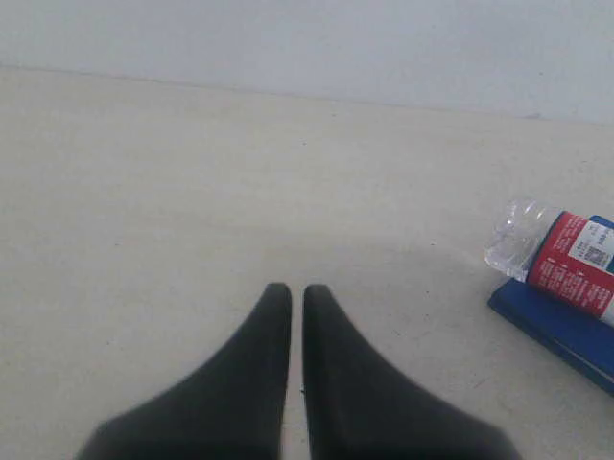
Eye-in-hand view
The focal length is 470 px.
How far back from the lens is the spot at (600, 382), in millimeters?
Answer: 308 mm.
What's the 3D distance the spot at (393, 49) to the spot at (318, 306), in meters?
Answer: 0.568 m.
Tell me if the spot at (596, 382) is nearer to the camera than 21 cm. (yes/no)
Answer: No.
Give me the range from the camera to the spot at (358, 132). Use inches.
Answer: 22.8 in.
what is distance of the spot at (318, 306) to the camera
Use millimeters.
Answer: 104 mm.
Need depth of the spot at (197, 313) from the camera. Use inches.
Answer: 13.0 in.
